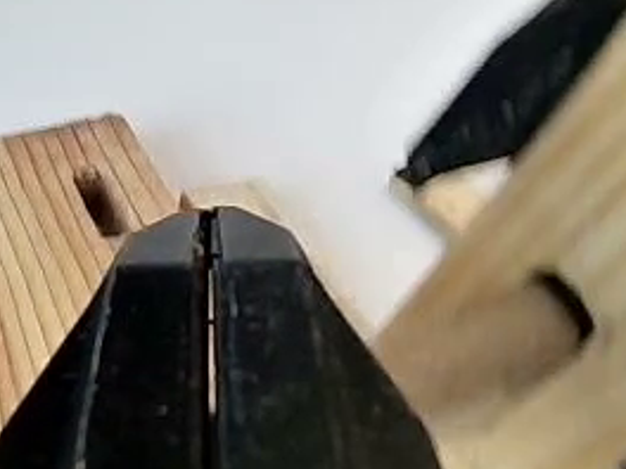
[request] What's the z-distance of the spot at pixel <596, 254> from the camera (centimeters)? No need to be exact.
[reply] 10 centimeters
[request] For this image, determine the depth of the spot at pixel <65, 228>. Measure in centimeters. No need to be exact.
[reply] 24 centimeters
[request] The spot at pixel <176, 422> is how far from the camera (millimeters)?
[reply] 61 millimeters
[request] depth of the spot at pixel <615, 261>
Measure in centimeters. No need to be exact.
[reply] 10 centimeters
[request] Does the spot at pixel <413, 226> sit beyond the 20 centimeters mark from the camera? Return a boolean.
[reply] True
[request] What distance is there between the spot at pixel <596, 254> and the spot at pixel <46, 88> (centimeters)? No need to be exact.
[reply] 30 centimeters
